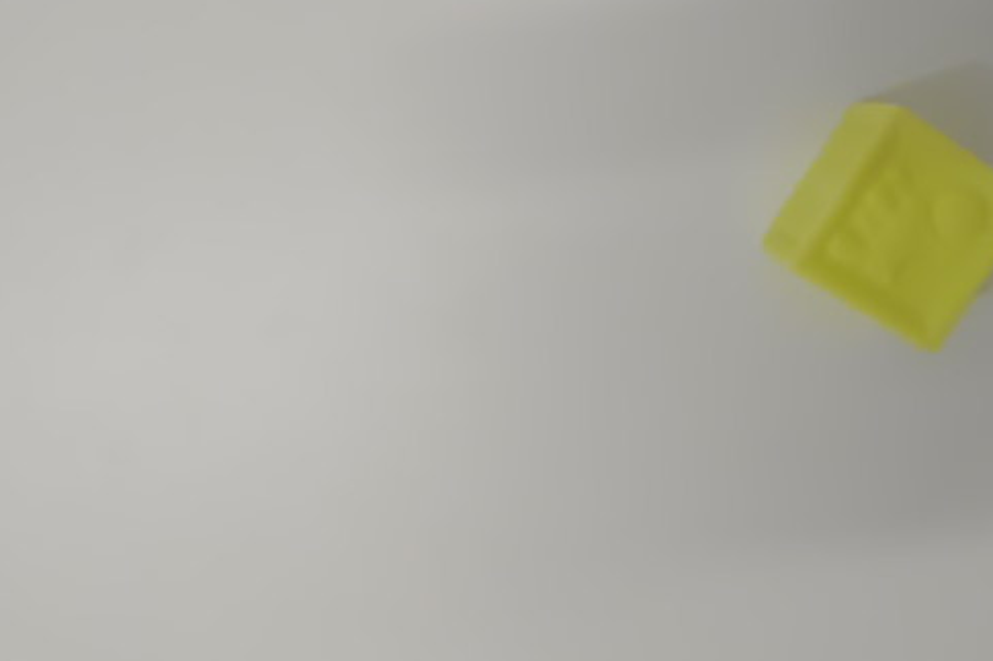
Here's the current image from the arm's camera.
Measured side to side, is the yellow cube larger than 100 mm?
No

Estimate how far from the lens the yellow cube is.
305 mm

